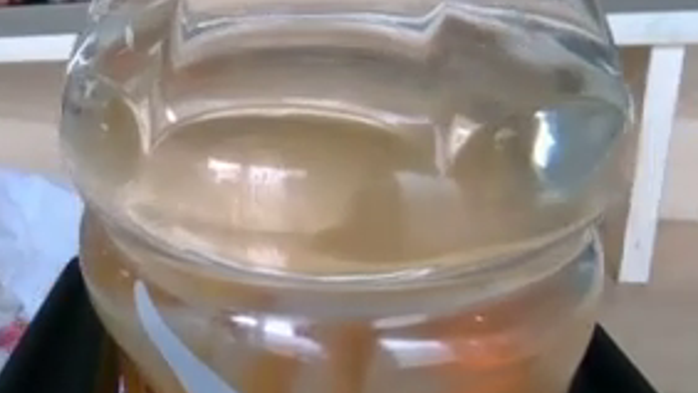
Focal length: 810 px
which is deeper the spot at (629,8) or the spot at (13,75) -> spot at (13,75)
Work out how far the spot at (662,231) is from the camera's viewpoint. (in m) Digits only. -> 0.624
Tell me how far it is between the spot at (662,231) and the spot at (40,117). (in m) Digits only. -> 0.518
